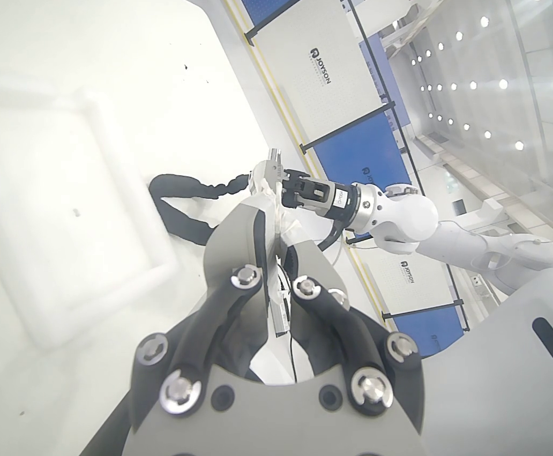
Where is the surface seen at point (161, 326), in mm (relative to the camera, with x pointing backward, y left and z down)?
(-345, 154, 131)

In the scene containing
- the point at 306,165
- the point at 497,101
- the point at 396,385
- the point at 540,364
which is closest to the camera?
the point at 396,385

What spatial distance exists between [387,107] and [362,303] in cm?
254.7

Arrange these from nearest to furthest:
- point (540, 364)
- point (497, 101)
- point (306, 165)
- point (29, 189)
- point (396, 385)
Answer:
point (396, 385)
point (29, 189)
point (540, 364)
point (306, 165)
point (497, 101)

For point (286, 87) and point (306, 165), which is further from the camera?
point (306, 165)

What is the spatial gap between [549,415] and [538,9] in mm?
5507

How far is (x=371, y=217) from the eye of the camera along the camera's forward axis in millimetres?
378

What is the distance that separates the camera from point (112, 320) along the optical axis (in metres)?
0.294

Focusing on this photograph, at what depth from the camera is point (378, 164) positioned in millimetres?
2908

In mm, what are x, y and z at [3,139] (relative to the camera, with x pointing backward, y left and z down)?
(-230, 263, -84)

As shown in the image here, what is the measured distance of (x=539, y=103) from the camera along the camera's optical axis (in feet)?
12.308

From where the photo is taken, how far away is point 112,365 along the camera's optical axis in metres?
0.279

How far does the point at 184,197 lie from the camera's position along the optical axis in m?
0.434

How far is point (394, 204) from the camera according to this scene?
0.374 metres

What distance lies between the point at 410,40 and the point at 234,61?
18.140 feet

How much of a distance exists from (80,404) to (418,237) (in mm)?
453

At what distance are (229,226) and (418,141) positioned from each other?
7312 millimetres

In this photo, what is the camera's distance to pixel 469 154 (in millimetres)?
5730

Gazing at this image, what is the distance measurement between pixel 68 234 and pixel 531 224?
6606mm

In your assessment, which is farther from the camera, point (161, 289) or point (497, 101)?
point (497, 101)

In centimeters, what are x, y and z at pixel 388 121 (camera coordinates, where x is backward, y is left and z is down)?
(-267.4, -120.5, -114.9)

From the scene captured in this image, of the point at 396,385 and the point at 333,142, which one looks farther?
the point at 333,142

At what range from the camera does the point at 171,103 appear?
1.601 ft
